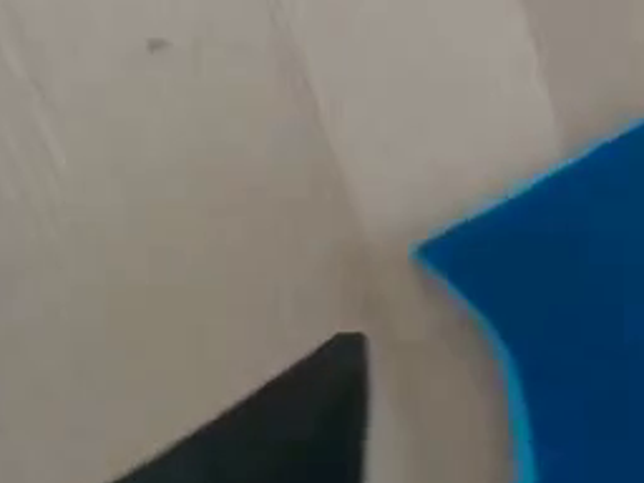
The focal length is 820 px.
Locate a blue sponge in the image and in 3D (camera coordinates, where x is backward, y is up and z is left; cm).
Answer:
(632,363), at (-16.4, -2.6, -6.6)

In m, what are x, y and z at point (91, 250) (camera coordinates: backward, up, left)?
(-0.168, -0.002, 0.044)

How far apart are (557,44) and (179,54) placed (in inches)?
3.04

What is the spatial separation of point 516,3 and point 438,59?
2.1 centimetres

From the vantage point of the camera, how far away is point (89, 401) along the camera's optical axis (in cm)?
17.1

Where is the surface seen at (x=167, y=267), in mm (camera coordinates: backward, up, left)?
(-169, -5, 30)

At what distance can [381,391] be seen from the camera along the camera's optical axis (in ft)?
0.564

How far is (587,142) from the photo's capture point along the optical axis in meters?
0.170

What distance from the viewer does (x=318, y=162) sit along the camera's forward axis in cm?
16.8

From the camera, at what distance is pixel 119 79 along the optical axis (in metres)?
0.166

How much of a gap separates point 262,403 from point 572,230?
0.097m

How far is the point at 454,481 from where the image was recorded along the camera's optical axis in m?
0.175

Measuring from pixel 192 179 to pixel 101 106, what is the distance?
0.85 inches

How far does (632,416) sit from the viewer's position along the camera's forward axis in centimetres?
16.5

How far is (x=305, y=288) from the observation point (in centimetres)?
17.0
